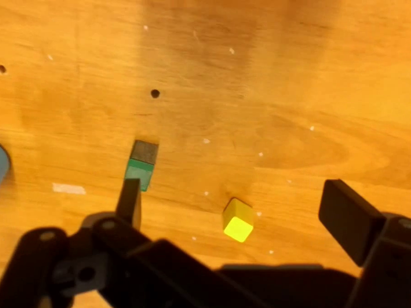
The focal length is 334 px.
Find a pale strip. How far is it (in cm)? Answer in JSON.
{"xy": [68, 187], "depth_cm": 42.2}
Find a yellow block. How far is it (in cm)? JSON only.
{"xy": [237, 221], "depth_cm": 38.5}
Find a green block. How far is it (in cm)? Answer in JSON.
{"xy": [141, 166], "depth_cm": 35.7}
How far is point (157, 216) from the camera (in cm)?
43.4
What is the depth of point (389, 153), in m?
0.363
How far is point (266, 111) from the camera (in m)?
0.349
